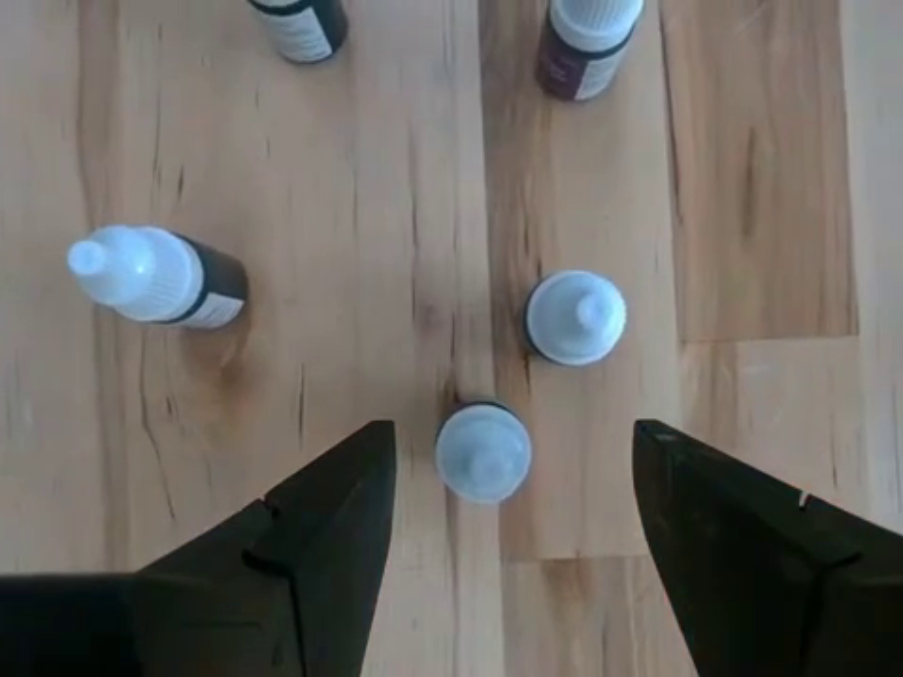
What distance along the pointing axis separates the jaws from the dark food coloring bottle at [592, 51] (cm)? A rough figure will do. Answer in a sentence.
Along where the gripper points, the separation between its tips and the dark food coloring bottle at [592, 51] is 4 cm.

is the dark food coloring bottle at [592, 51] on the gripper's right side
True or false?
True

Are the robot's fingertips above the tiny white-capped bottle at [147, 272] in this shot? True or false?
False.

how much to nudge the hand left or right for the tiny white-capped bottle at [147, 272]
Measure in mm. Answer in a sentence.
Lining my fingers up with the tiny white-capped bottle at [147, 272] takes a sideways move of 64 mm to the left.

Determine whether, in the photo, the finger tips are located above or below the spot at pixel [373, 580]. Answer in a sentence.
In the photo, the finger tips are above the spot at pixel [373, 580].

